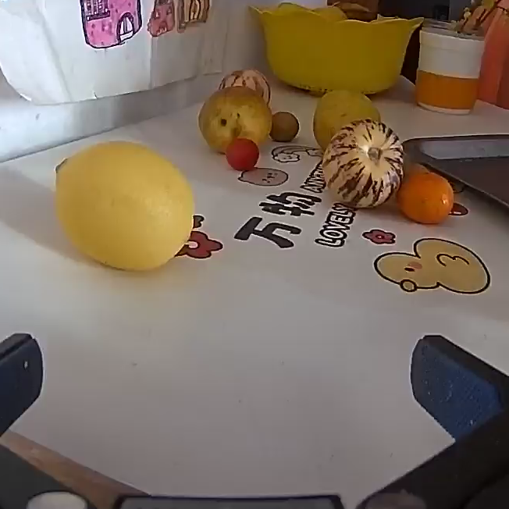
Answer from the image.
From this view, does the large yellow lemon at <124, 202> appear wider than 10 centimeters? Reply YES or NO.
NO.
Toward the yellow bowl at <315, 51>, how far does the large yellow lemon at <124, 202> need to go in each camera direction: left/right, up/down, forward/back? Measure in centimeters.
14.0 centimeters right, 16.8 centimeters up and 39.8 centimeters forward.
